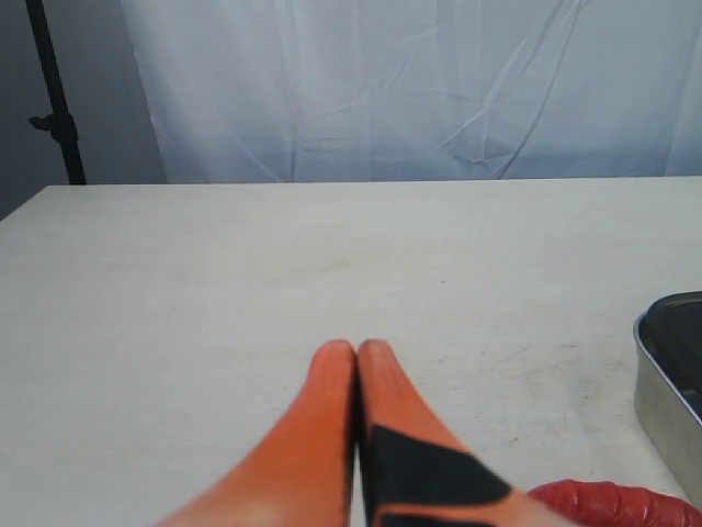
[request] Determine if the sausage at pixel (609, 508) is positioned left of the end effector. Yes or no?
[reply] no
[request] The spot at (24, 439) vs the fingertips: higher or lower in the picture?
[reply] The spot at (24, 439) is lower in the picture.
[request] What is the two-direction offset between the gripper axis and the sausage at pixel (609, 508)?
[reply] You'd move 5 in to the right and 6 in down.
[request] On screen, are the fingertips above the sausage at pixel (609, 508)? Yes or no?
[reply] Yes.
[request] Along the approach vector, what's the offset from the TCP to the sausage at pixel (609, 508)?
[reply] The sausage at pixel (609, 508): 4 in.
